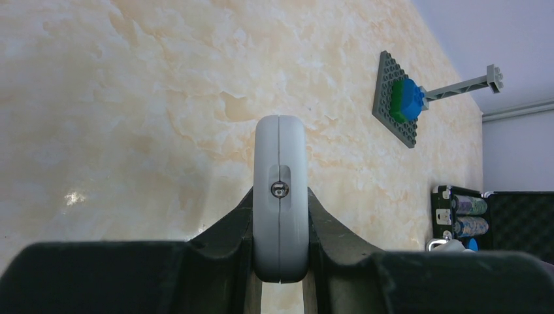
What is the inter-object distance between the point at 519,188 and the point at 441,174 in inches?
14.60

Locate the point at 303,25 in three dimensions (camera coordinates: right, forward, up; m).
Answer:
(0.028, 0.363, 0.169)

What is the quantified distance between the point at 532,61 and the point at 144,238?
930 mm

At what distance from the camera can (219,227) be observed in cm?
9.3

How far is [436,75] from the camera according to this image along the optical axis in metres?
0.657

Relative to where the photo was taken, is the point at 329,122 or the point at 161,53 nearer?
the point at 161,53

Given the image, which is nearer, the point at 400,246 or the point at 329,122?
the point at 329,122

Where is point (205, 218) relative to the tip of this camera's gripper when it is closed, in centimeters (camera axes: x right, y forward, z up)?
(-6.7, 9.8, -3.4)

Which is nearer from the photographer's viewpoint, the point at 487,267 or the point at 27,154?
the point at 487,267

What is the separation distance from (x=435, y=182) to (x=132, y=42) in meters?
0.577

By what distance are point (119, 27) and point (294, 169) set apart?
0.214m

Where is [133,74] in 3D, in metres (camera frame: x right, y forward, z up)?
(-0.117, 0.222, 0.065)

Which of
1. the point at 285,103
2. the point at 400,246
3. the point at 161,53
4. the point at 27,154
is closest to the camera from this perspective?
the point at 27,154

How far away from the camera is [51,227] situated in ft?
0.586

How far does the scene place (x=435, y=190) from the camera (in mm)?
543

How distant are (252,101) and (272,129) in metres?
0.214

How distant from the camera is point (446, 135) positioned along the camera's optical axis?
0.648m

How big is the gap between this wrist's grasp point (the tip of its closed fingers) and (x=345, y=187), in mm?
246

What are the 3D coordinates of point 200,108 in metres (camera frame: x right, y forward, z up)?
(-0.073, 0.256, 0.044)

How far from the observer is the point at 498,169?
2.740 feet

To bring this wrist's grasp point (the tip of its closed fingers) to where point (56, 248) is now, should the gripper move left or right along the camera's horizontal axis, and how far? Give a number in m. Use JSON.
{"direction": "left", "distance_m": 0.028}

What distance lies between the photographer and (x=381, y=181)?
17.32 inches

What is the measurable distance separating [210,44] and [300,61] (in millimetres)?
123

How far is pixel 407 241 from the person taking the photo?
0.471 metres

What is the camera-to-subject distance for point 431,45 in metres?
0.655

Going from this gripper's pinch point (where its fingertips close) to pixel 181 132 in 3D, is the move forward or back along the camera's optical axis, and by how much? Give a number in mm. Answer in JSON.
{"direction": "forward", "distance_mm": 93}

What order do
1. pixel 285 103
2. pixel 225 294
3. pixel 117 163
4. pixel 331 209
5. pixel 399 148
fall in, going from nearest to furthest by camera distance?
pixel 225 294
pixel 117 163
pixel 285 103
pixel 331 209
pixel 399 148
